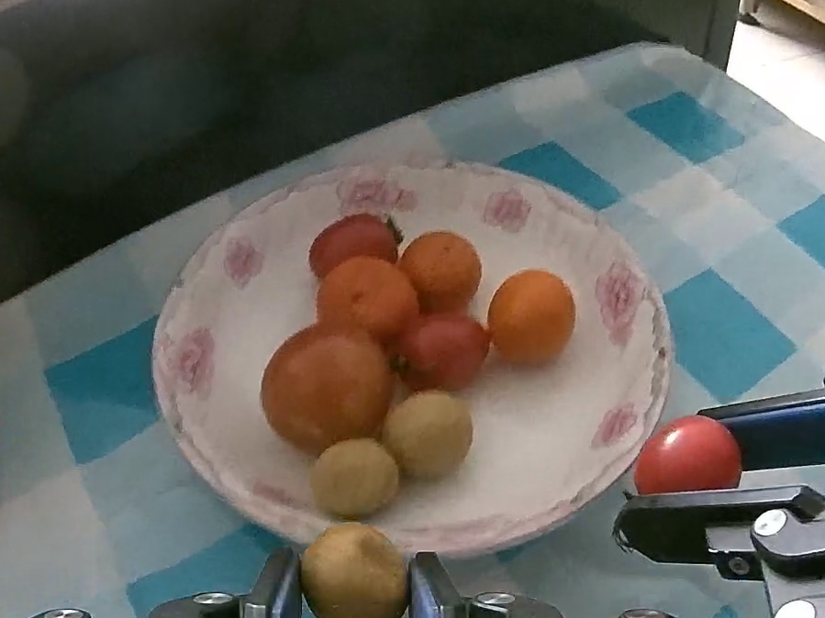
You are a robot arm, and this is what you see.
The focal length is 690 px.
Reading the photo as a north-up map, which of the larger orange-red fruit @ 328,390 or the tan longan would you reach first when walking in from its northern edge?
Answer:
The larger orange-red fruit.
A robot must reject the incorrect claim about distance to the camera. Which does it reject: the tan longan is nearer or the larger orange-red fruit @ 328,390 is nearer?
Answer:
The larger orange-red fruit is nearer.
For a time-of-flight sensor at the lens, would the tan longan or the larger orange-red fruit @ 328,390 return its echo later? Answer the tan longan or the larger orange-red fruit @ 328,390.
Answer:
The larger orange-red fruit.
